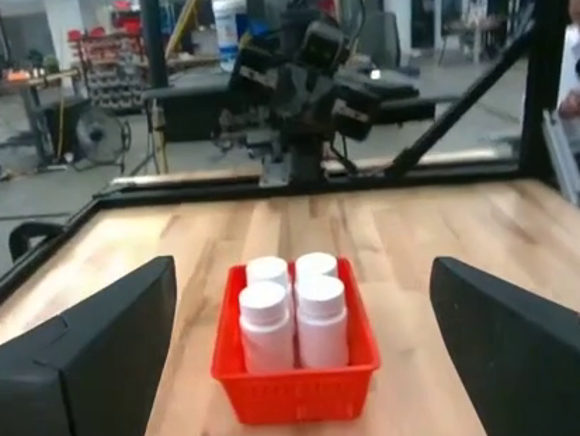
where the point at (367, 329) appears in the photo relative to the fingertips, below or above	Below
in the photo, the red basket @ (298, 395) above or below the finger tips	Below
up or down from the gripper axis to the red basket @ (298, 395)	Down
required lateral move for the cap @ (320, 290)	Right
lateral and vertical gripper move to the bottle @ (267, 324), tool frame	0.8 centimeters to the left and 16.0 centimeters down
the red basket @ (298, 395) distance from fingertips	24.8 centimeters
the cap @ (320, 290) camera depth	36.7 centimeters
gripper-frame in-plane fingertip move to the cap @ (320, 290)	3.5 centimeters to the right and 14.0 centimeters down
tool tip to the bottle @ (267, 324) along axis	20.5 centimeters
